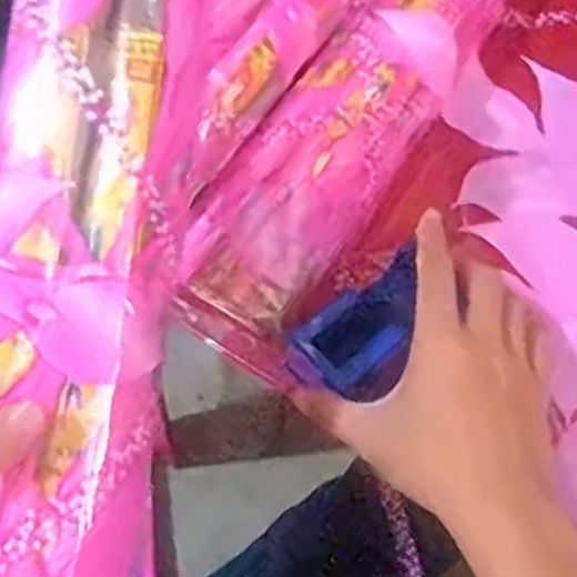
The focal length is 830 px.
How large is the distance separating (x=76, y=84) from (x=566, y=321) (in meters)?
0.325

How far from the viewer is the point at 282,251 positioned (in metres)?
0.494

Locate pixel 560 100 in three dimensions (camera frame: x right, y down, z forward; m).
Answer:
(0.195, -0.134, 0.590)

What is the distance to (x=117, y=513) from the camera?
345mm

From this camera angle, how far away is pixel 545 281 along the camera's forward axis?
524mm

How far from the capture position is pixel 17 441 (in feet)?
1.057

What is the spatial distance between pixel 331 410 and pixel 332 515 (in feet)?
0.844

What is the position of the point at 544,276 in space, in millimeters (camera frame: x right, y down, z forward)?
(164, -7, 525)

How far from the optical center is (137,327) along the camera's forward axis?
34.7 cm

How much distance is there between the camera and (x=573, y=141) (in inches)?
22.74

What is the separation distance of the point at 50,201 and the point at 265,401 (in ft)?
2.285

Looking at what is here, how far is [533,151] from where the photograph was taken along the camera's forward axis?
0.576 meters

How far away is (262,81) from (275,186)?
64 millimetres

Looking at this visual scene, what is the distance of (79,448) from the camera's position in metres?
0.334

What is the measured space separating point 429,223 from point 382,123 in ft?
0.287

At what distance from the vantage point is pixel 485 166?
0.570m

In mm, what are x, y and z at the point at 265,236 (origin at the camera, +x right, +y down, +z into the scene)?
(-13, -30, 492)
